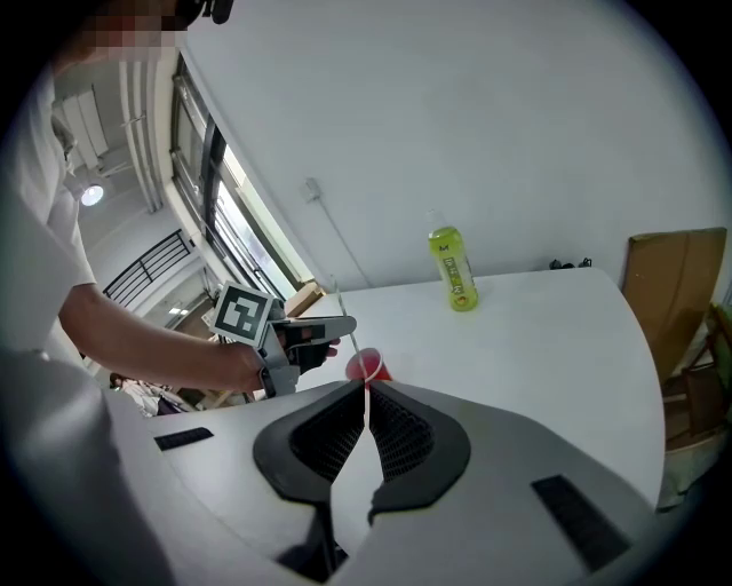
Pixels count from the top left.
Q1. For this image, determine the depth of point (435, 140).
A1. 36.5 cm.

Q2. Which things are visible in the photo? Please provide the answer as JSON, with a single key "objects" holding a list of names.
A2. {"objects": ["table", "bottle", "red cup", "straw", "gripper", "black-and-white square marker", "person's arm", "window", "wall", "railing", "ceiling light", "brown board"]}

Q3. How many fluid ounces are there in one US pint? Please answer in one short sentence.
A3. One US pint contains 16 US fluid ounces.

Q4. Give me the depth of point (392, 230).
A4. 62.2 cm.

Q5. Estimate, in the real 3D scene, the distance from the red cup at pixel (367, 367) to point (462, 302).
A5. 23.3 cm.

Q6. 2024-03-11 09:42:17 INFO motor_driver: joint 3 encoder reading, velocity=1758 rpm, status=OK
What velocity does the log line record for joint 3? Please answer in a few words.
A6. 1758 rpm

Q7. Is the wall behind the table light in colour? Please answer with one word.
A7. Yes

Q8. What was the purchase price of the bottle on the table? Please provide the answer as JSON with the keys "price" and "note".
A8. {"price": null, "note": "The purchase price cannot be determined from the photo."}

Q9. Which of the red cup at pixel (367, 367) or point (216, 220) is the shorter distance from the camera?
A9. The red cup at pixel (367, 367).

